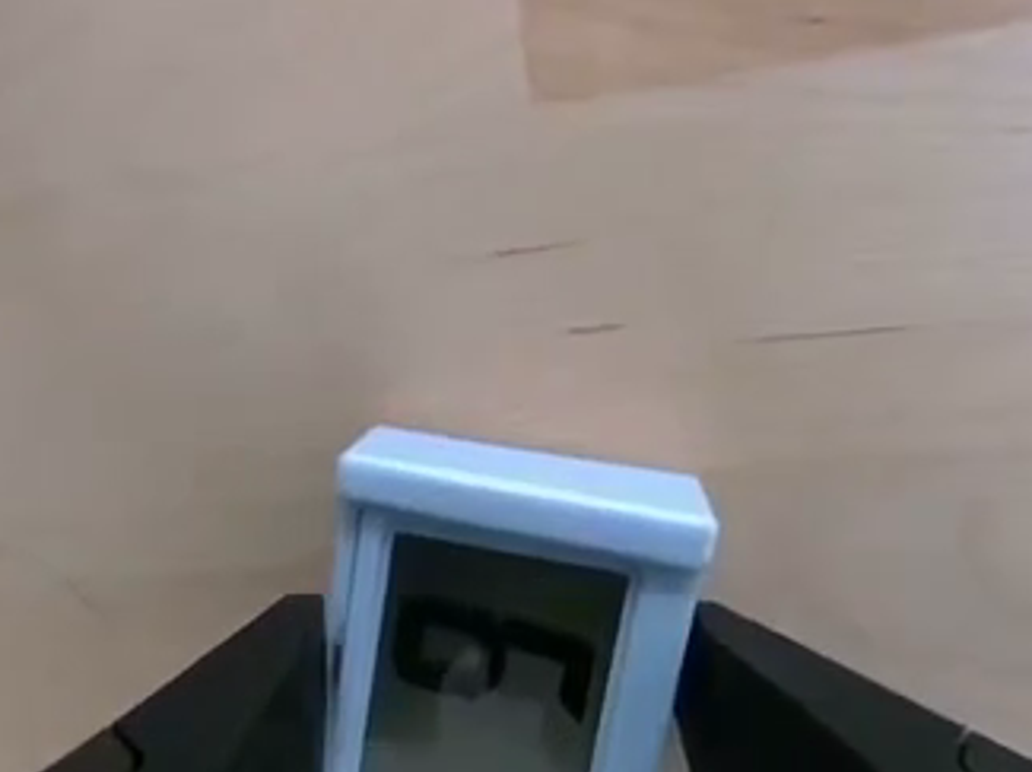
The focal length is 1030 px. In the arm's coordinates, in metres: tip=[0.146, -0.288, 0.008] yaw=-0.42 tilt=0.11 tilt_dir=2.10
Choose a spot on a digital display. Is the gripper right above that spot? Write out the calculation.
Digital display: pixel (500, 617)
Going straight down, the gripper lands at: (500, 643)
Gap right in the image ≈ 0.000 m
Gap up in the image ≈ 0.010 m
Image right, in the arm's axes = (cos(yaw), sin(yaw)) = (cos(-0.42), sin(-0.42)) = (0.913, -0.408)
Image up, in the arm's axes = (-sin(yaw), cos(yaw)) = (0.408, 0.913)
Move = gap right * image right + gap up * image up = 0.000 * (0.913, -0.408) + 0.010 * (0.408, 0.913) = (0.004, 0.009) m
Goal = tip + move = (0.146, -0.288) + (0.004, 0.009) = (0.150, -0.279) m
Distance to move = sqrt(0.004^2 + 0.009^2) = 0.010 m
Lined up (within 0.02 m)? 0.010 < 0.02, so yes
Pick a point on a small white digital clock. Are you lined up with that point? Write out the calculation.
Small white digital clock: pixel (519, 554)
Going straight down, the gripper lands at: (500, 643)
Gap right in the image ≈ 0.002 m
Gap up in the image ≈ 0.016 m
Image right, in the arm's axes = (cos(yaw), sin(yaw)) = (cos(-0.42), sin(-0.42)) = (0.913, -0.408)
Image up, in the arm's axes = (-sin(yaw), cos(yaw)) = (0.408, 0.913)
Move = gap right * image right + gap up * image up = 0.002 * (0.913, -0.408) + 0.016 * (0.408, 0.913) = (0.008, 0.014) m
Goal = tip + move = (0.146, -0.288) + (0.008, 0.014) = (0.154, -0.274) m
Distance to move = sqrt(0.008^2 + 0.014^2) = 0.016 m
Lined up (within 0.02 m)? 0.016 < 0.02, so yes
